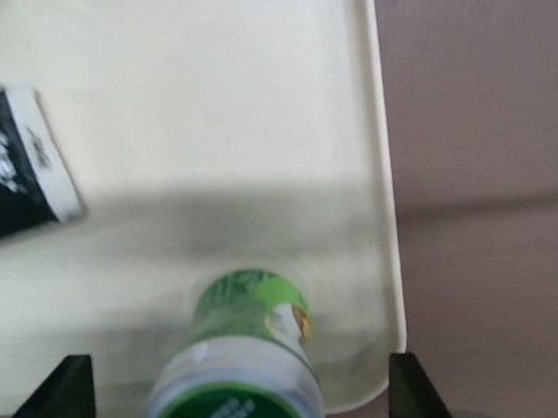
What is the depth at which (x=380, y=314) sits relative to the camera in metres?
0.22

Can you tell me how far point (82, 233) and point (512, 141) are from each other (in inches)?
7.27

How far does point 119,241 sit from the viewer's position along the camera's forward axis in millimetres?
217

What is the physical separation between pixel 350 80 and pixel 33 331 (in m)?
0.18

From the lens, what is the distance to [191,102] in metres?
0.20

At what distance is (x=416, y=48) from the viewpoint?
0.20m

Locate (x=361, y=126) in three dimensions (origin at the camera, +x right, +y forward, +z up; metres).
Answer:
(0.033, 0.203, 0.034)

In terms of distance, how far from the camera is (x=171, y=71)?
0.20m

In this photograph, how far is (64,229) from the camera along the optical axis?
0.711 ft

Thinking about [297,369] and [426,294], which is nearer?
[297,369]

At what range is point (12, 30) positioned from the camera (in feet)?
0.65

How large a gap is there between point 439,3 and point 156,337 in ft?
0.61

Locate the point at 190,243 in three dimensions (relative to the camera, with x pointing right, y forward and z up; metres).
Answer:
(-0.038, 0.217, -0.015)

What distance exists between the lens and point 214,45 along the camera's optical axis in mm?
198

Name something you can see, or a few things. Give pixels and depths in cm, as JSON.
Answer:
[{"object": "green gum", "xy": [237, 396], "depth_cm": 13.7}]

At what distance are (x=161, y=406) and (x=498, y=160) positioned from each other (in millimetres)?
159

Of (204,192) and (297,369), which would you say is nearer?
(297,369)

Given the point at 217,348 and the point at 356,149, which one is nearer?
the point at 217,348
